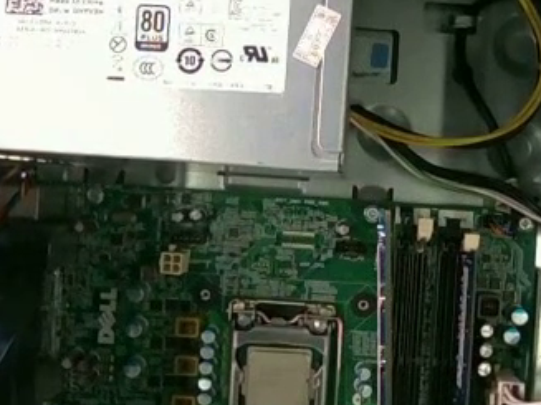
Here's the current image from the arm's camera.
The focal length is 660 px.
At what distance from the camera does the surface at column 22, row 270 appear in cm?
Approx. 26.4 cm.

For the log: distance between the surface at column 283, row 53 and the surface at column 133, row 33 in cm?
Approx. 4.0 cm.

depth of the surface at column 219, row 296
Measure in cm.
Approx. 31.5 cm.

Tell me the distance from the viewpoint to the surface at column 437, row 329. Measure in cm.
Approx. 29.7 cm.

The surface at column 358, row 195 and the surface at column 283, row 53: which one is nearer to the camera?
The surface at column 283, row 53.

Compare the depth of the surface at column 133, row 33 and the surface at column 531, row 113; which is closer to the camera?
The surface at column 133, row 33.

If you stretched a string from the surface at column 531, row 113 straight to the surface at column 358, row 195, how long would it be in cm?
Approx. 9.1 cm.

